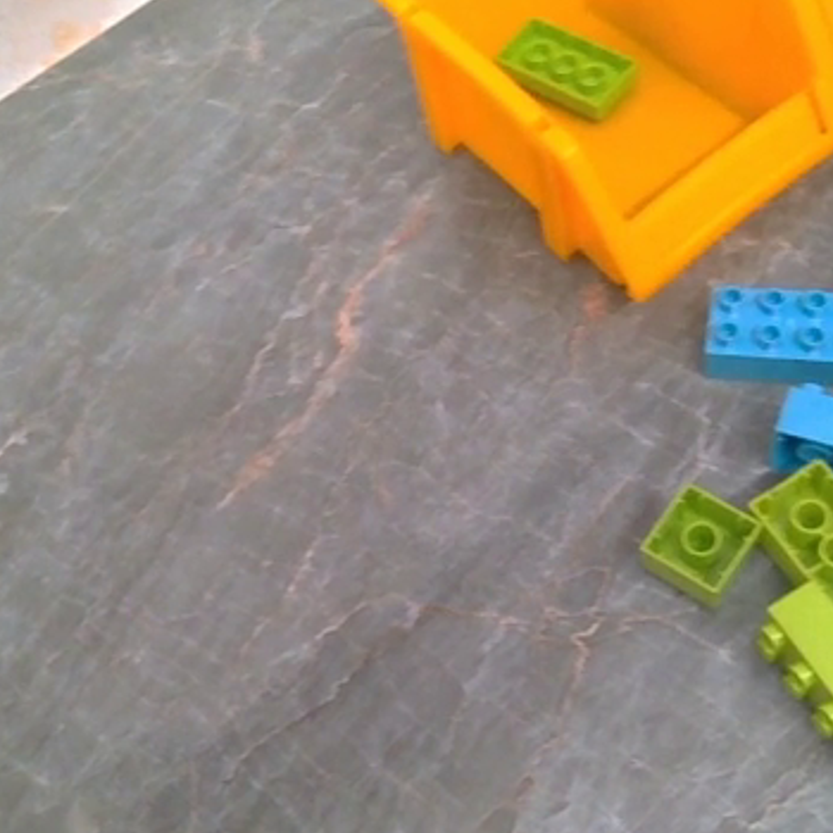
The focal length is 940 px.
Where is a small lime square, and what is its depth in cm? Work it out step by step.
Location: (700, 543)
Edges: (673, 583), (727, 502)
Span in pixels = sqrt((727 - 673)**2 + (583 - 502)**2) = 97 px
Actual span ~ 3.6 cm
Distance from the camera = focal length * actual span / span in pixels = 940 * 3.6 / 97 = 34.9 cm
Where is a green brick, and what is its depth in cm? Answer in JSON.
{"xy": [565, 67], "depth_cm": 44.6}
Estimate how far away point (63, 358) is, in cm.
45.4
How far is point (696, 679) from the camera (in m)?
0.343
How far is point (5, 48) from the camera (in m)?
0.537
